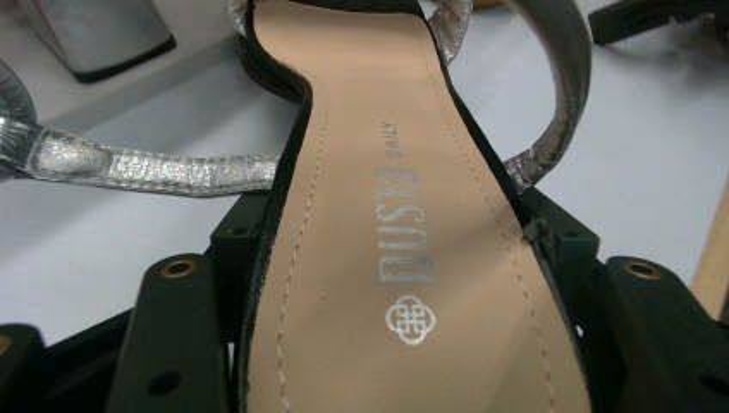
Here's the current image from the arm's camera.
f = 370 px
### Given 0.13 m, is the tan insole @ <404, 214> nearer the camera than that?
yes

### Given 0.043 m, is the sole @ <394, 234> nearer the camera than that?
no

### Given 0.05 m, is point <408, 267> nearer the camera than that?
no

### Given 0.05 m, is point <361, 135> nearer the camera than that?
no

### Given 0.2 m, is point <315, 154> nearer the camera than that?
yes

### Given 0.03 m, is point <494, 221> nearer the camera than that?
no

